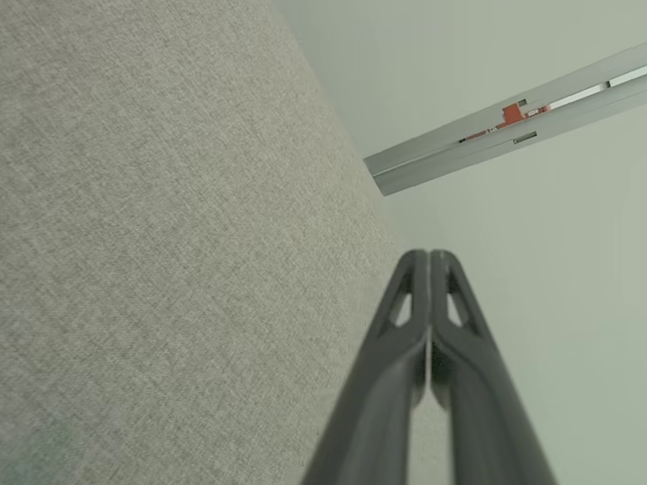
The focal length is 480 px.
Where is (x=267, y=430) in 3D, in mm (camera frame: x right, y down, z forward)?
(-24, 84, 220)

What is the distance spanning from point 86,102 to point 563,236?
0.705 metres

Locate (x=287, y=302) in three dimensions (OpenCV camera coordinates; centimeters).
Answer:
(-1.8, 3.1, 25.8)

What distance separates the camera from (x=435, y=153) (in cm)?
71.4

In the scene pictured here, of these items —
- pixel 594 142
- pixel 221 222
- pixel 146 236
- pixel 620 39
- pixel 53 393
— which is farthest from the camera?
pixel 594 142

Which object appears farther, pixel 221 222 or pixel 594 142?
pixel 594 142

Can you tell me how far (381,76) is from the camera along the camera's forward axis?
0.679 metres

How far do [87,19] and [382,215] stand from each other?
0.855 feet

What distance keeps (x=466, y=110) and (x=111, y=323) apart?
0.604 metres

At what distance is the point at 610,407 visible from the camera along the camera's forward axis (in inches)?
34.29

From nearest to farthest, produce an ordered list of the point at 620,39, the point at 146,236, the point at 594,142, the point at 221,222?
the point at 146,236 < the point at 221,222 < the point at 620,39 < the point at 594,142

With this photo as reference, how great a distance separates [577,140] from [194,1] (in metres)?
0.565

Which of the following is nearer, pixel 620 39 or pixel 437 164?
pixel 620 39

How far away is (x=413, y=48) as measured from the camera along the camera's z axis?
64.5 centimetres

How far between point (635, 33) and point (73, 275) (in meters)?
0.674

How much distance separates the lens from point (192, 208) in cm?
22.6

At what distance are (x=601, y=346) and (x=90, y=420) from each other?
2.875 feet

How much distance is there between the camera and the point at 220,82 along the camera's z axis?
0.275m

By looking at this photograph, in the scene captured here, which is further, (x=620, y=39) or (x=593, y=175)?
(x=593, y=175)

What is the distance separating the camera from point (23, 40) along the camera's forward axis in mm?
187

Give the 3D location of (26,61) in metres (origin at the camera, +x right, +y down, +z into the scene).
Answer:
(-0.104, -0.064, 0.186)

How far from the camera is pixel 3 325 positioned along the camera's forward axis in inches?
6.07

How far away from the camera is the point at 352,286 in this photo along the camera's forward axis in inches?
12.57
